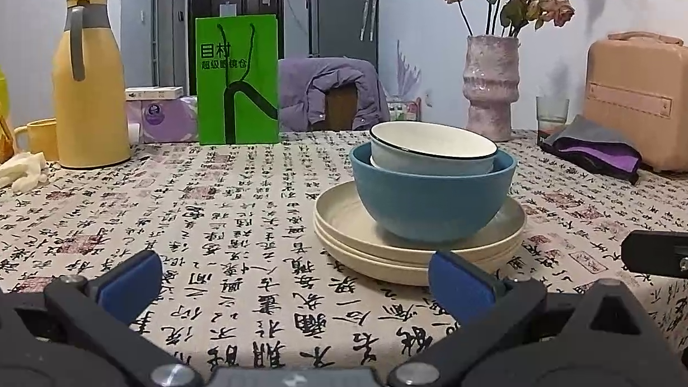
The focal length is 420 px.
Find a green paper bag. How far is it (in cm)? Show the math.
Location: (237, 51)
Edge pixels: (196, 80), (277, 79)
Span in pixels = √((277 - 196)² + (80 - 79)²) = 81 px
Physical span ≈ 17.6 cm
Depth = focal length · physical span / span in pixels = 420 · 17.6 / 81 = 91.3 cm
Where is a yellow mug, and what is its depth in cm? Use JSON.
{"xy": [41, 133], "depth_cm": 74.8}
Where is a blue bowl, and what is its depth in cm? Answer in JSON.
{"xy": [424, 208], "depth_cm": 30.9}
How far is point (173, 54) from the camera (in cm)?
468.8
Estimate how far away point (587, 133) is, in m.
0.665
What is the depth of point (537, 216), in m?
0.450
